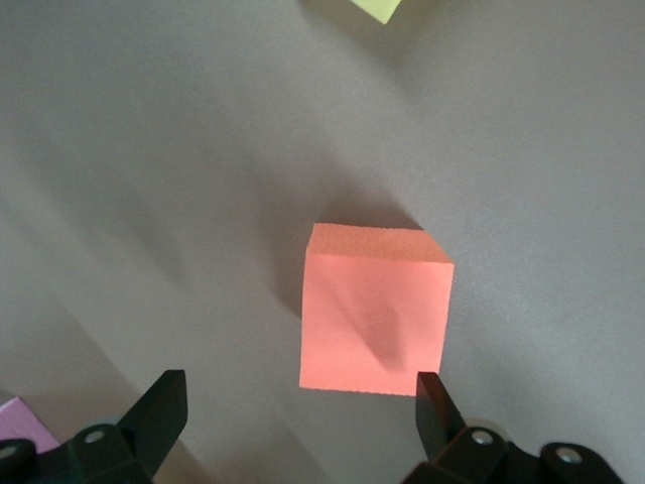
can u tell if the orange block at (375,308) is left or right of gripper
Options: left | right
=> right
